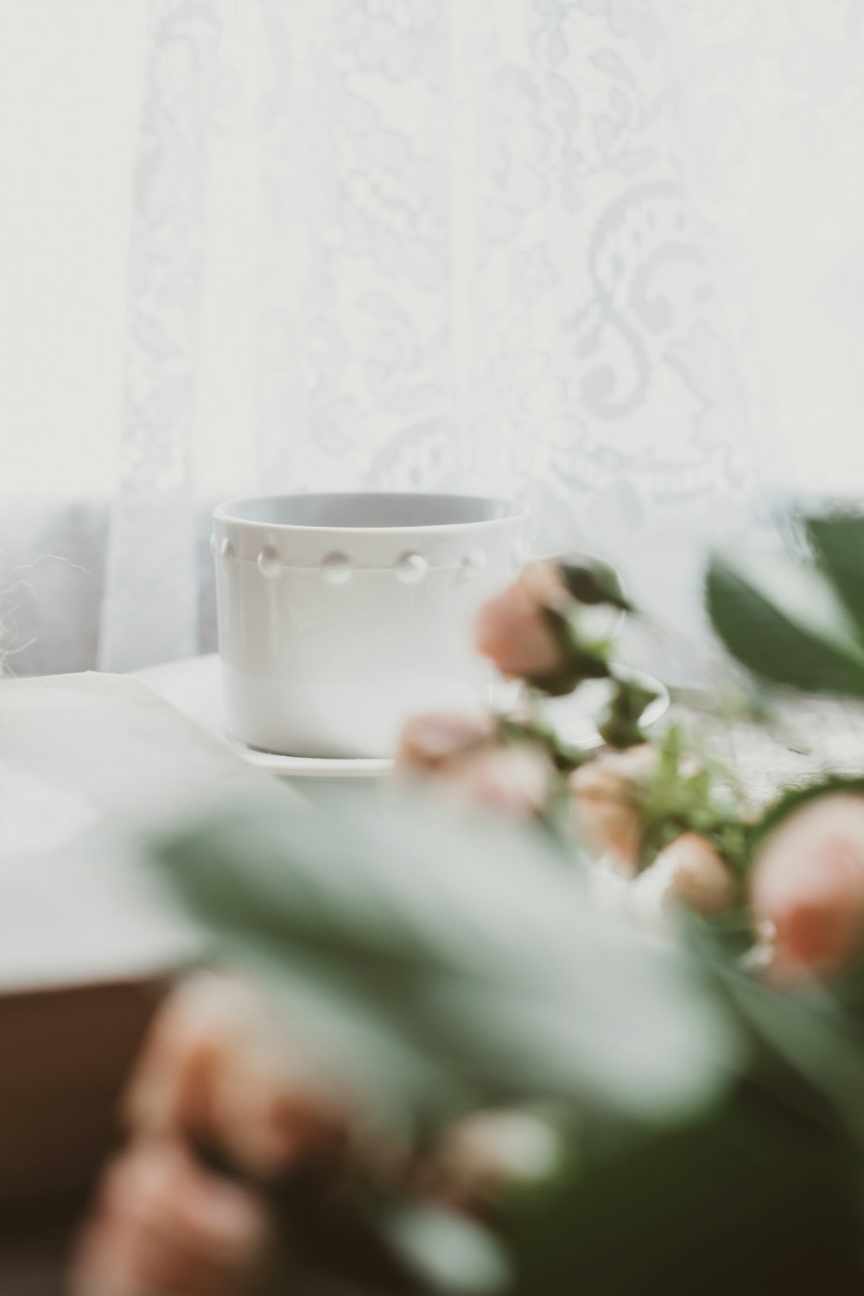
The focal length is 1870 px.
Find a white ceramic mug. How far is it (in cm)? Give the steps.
Location: (355, 613)
Edges: (223, 681), (529, 525)
Size in pixels = √((529 - 223)² + (681 - 525)²) = 343 px
Real size ≈ 8.6 cm
Depth = focal length × real size / size in pixels = 1870 × 8.6 / 343 = 46.9 cm
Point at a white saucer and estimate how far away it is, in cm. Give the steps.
Location: (205, 710)
Edges: (139, 676), (663, 714)
Size in pixels = √((663 - 139)² + (714 - 676)²) = 525 px
Real size ≈ 13.8 cm
Depth = focal length × real size / size in pixels = 1870 × 13.8 / 525 = 49.2 cm
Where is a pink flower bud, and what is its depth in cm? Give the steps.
Location: (231, 1081)
Edges: (155, 1024), (332, 1153)
Size in pixels = √((332 - 155)² + (1153 - 1024)²) = 219 px
Real size ≈ 2.8 cm
Depth = focal length × real size / size in pixels = 1870 × 2.8 / 219 = 23.9 cm
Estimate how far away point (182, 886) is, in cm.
22.7
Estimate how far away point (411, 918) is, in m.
0.228
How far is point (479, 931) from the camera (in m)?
0.229
